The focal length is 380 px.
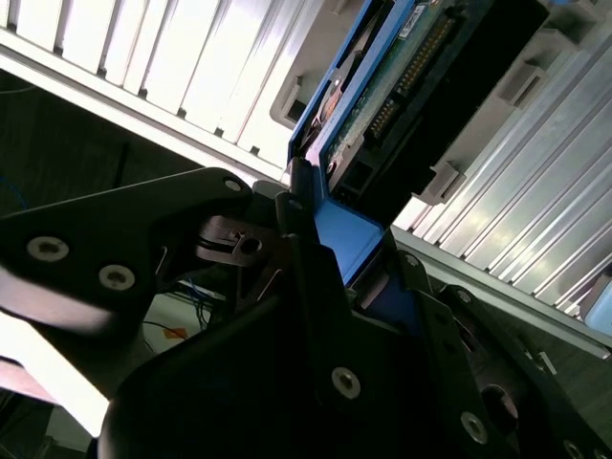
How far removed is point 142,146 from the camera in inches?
48.24

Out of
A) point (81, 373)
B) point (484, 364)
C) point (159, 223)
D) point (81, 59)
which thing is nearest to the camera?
point (81, 373)

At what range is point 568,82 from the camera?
0.357m

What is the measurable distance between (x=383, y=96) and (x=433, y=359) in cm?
8.2

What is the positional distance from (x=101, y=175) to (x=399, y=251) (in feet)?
4.497

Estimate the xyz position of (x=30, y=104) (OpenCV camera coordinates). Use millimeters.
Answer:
(-857, -383, 1166)

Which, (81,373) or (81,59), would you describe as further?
(81,59)

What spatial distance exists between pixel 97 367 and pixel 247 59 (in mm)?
335

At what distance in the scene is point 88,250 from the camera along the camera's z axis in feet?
0.230

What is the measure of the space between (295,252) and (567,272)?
503 mm

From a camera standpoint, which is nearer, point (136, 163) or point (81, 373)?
point (81, 373)

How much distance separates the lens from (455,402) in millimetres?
73

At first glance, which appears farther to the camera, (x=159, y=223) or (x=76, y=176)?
(x=76, y=176)

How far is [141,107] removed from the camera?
0.368m

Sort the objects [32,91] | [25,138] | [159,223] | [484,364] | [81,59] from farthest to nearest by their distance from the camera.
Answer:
[25,138], [32,91], [81,59], [484,364], [159,223]

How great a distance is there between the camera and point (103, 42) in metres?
0.339

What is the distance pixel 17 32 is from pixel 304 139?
30.3cm

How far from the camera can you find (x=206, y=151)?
392mm

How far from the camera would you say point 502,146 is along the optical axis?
15.27 inches

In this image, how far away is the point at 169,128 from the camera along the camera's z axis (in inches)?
15.13

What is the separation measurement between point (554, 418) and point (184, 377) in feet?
0.274

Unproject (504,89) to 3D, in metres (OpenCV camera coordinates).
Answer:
(0.187, -0.130, 0.351)

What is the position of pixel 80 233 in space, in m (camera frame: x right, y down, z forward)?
(-0.043, 0.001, 0.073)
